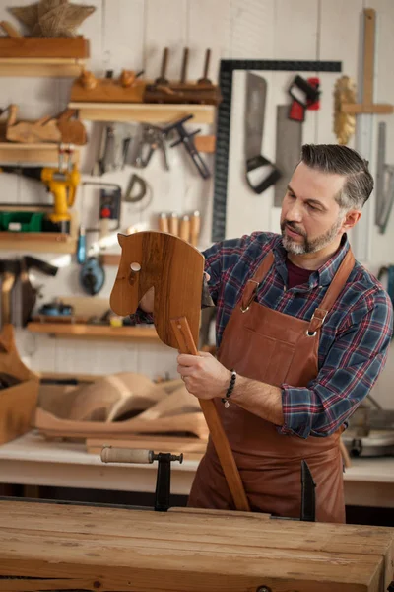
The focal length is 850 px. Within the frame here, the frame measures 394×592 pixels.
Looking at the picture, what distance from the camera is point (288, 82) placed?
4.32 metres

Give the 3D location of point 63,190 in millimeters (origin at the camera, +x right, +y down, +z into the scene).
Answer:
(-672, -528, 4297)

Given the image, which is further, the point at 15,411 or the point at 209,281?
the point at 15,411

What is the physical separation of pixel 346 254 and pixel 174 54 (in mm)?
2273

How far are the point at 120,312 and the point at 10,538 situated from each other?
1.98 feet

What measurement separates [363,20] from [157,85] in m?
1.09

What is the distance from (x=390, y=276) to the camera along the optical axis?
13.8ft

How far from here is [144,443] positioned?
137 inches

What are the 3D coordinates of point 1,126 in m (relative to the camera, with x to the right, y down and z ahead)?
(-1.02, -0.89, 4.47)

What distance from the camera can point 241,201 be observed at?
14.3ft

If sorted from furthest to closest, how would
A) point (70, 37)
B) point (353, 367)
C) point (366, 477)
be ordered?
point (70, 37) → point (366, 477) → point (353, 367)

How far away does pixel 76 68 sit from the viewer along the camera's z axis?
4352 mm

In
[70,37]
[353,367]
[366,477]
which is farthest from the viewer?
[70,37]

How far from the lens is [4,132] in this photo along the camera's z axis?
4.47 m

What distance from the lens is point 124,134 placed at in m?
4.38

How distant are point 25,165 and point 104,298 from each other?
83 centimetres

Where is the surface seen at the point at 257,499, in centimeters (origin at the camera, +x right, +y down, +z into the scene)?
(17, 58, 242)

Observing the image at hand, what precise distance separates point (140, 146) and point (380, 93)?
1238mm

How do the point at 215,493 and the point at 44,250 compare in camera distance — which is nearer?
the point at 215,493

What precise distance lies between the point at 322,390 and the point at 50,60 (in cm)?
268

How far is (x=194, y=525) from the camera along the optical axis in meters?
1.99

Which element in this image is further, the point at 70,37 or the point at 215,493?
the point at 70,37

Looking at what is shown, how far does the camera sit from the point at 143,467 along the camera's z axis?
351 centimetres
